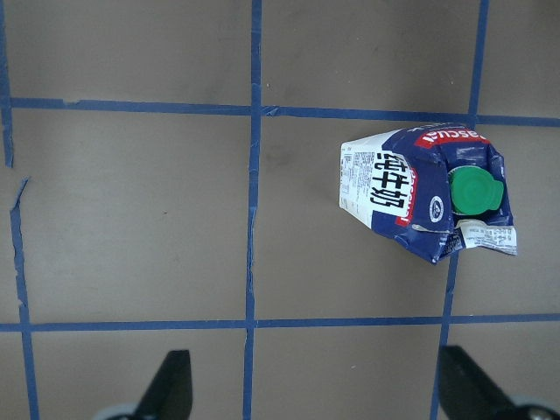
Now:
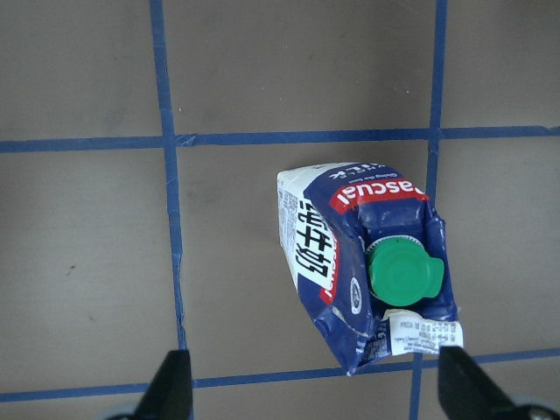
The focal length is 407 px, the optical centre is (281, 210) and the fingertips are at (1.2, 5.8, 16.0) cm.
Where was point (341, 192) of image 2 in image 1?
[426, 135]
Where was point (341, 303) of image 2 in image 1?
[420, 220]
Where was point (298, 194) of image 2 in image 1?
[375, 149]
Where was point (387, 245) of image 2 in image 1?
[463, 170]
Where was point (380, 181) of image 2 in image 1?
[453, 130]
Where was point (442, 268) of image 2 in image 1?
[502, 188]
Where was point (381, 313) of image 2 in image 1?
[455, 222]
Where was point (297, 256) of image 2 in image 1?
[372, 198]
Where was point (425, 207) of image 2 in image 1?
[488, 148]
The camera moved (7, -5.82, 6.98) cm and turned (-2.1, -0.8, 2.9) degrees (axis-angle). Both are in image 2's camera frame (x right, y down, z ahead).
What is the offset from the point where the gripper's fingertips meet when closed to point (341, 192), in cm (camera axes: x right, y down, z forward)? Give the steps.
In image 1: (426, 135)
Lens distortion: small
Corrected for the turn = (426, 135) rotated by (2.1, 0.8, -2.9) degrees = (429, 112)
Parallax in x = 429 - 341 = 88 px
Pixels from centre = 429 - 281 = 148 px
Depth = (focal length × move right - pixels from centre × move ahead) / parallax = (407 × 7 - 148 × 6.98) / 88 = (2849 - 1033.04) / 88 = 1815.96 / 88 = 20.6 cm
Right of the camera = (x - centre x) × depth / focal length = (341 - 281) × 20.6 / 407 = 3.0 cm
Down from the camera = (y - centre y) × depth / focal length = (192 - 210) × 20.6 / 407 = -0.9 cm
From the fingertips = (right, down, depth) - fingertips = (3.0, -0.9, 20.6) - (1.2, 5.8, 16.0) = (1.8, -6.7, 4.6) cm
Would closing now pinch that exact spot? no
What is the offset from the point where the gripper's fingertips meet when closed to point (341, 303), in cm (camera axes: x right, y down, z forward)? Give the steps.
In image 1: (420, 220)
Lens distortion: small
Corrected for the turn = (420, 220) rotated by (2.1, 0.8, -2.9) degrees = (426, 198)
Parallax in y = 198 - 303 = -105 px
Pixels from centre = 198 - 210 = -12 px
Depth = (focal length × move down - pixels from centre × move ahead) / parallax = (407 × (-5.82) - (-12) × 6.98) / (-105) = (-2368.74 - (-83.76)) / (-105) = -2284.98 / (-105) = 21.8 cm
Right of the camera = (x - centre x) × depth / focal length = (341 - 281) × 21.8 / 407 = 3.2 cm
Down from the camera = (y - centre y) × depth / focal length = (303 - 210) × 21.8 / 407 = 5.0 cm
From the fingertips = (right, down, depth) - fingertips = (3.2, 5.0, 21.8) - (1.2, 5.8, 16.0) = (2.0, -0.8, 5.8) cm
Would closing now pinch that exact spot? no
